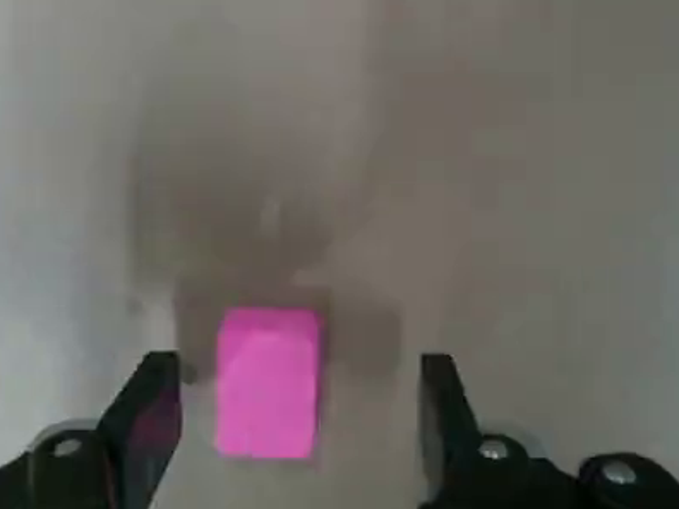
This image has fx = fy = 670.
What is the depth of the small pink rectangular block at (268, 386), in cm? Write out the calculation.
Actual size ≈ 3.5 cm
Opposite edges: (268, 309), (268, 456)
Size in the image = 456 - 309 = 147 px
Depth = focal length * actual size / size in the image = 670 * 3.5 / 147 = 16.0 cm
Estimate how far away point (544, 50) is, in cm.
14.4
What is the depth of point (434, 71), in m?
0.15
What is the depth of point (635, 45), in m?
0.14
